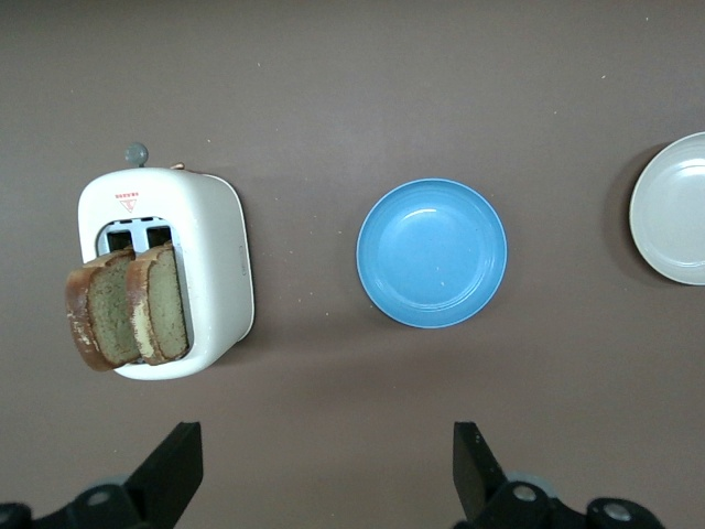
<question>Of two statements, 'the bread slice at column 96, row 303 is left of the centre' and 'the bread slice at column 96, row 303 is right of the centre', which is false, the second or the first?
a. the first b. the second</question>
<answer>b</answer>
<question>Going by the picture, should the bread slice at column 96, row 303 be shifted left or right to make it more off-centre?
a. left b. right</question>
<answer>a</answer>
